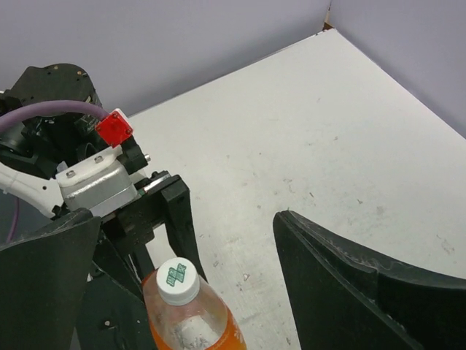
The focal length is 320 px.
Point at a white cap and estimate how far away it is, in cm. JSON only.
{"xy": [176, 273], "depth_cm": 22.5}
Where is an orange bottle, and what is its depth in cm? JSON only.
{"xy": [192, 322], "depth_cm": 22.7}
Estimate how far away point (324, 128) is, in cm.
72.0
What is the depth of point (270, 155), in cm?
70.3
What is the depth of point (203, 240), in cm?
62.6
